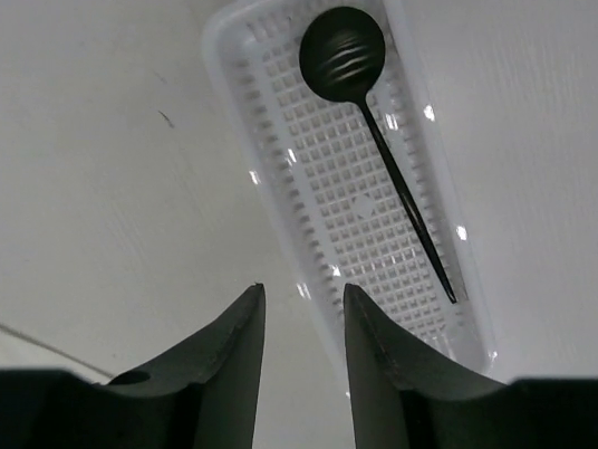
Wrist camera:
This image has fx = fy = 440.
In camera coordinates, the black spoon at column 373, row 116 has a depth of 26.9 cm.
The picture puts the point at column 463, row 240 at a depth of 29.0 cm.
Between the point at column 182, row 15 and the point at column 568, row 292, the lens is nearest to the point at column 182, row 15.
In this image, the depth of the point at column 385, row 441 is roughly 7.3 cm.
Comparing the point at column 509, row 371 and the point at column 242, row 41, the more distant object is the point at column 509, row 371.
